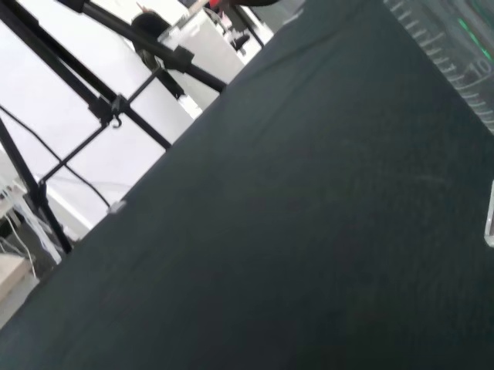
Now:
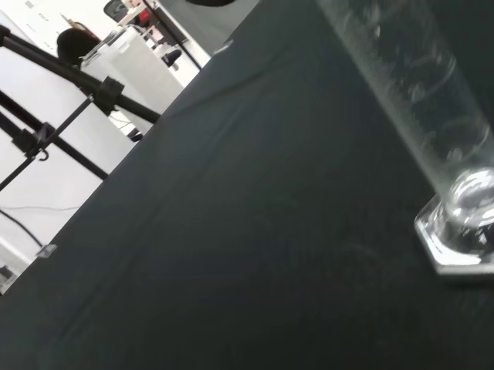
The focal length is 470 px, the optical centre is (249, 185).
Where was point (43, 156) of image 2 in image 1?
[116, 123]
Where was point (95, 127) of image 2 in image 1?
[164, 109]
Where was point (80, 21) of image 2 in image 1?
[153, 8]
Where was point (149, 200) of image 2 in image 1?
[215, 156]
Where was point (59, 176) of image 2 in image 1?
[130, 155]
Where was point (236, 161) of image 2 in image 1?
[304, 115]
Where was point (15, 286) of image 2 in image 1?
[87, 238]
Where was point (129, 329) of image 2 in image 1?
[193, 267]
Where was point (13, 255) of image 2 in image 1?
[86, 227]
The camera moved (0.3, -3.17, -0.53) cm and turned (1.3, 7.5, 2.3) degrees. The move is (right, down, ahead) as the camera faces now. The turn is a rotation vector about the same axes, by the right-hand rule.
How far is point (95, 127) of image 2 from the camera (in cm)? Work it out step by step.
In image 1: (164, 109)
Lens distortion: small
Corrected for the turn = (164, 109) rotated by (-1.3, -7.5, -2.3) degrees = (96, 122)
Shift in y = 122 - 127 = -5 px, too small to triangulate
Depth by eye: about 301.6 cm
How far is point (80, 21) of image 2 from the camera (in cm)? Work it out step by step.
In image 1: (153, 8)
Lens distortion: small
Corrected for the turn = (153, 8) rotated by (-1.3, -7.5, -2.3) degrees = (81, 19)
Shift in y = 19 - 21 = -2 px, too small to triangulate
Depth by eye: about 649.9 cm
